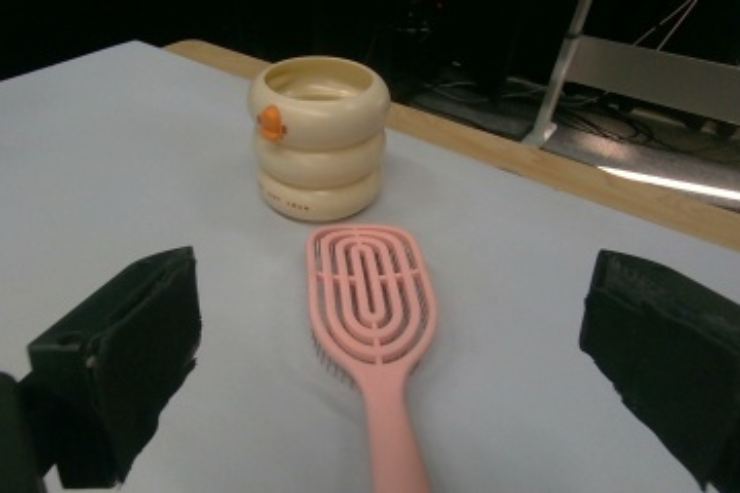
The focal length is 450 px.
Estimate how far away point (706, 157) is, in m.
1.64
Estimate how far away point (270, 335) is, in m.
0.27
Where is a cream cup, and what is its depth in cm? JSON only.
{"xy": [331, 87], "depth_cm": 34.5}
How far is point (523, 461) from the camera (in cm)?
22.3
